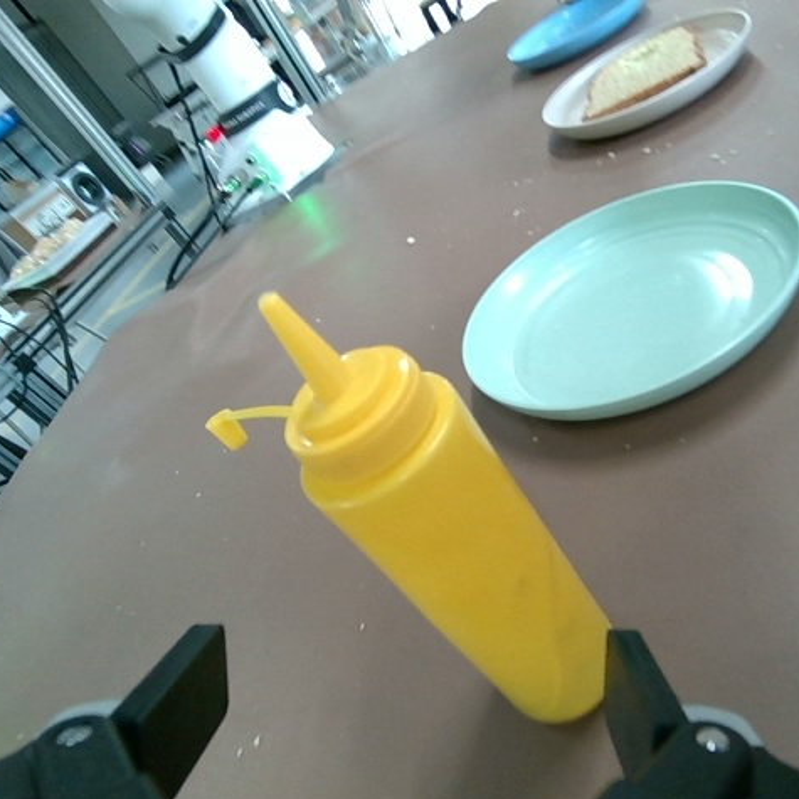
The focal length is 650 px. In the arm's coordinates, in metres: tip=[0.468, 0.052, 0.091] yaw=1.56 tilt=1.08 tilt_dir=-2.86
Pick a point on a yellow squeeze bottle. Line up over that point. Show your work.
Yellow squeeze bottle: at (428, 505)
Where the gripper would land: (574, 782)
Error right in the image ≈ 0.015 m (measured in the arm's xy plane; from this camera angle, the point appears left of the landing spot)
Error up in the image ≈ 0.022 m
Image right, in the arm's axes = (cos(yaw), sin(yaw)) = (cos(1.56), sin(1.56)) = (0.011, 1.000)
Image up, in the arm's axes = (-sin(yaw), cos(yaw)) = (-1.000, 0.011)
Move = error right × image right + error up × image up = 0.015 × (0.011, 1.000) + 0.022 × (-1.000, 0.011) = (-0.022, 0.015) m
Goal = tip + move = (0.468, 0.052) + (-0.022, 0.015) = (0.446, 0.067) m
Distance to move = √((-0.022)² + 0.015²) = 0.027 m
Lined up before the move (within 0.02 m)? 0.027 ≥ 0.02, so no
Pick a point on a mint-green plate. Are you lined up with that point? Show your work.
Mint-green plate: at (648, 295)
Where the gripper would land: (574, 782)
Error right in the image ≈ 0.088 m
Error up in the image ≈ 0.251 m
Image right, in the arm's axes = (cos(yaw), sin(yaw)) = (cos(1.56), sin(1.56)) = (0.011, 1.000)
Image up, in the arm's axes = (-sin(yaw), cos(yaw)) = (-1.000, 0.011)
Move = error right × image right + error up × image up = 0.088 × (0.011, 1.000) + 0.251 × (-1.000, 0.011) = (-0.250, 0.091) m
Goal = tip + move = (0.468, 0.052) + (-0.250, 0.091) = (0.218, 0.143) m
Distance to move = √((-0.250)² + 0.091²) = 0.266 m
Lined up (within 0.02 m)? 0.266 ≥ 0.02, so no
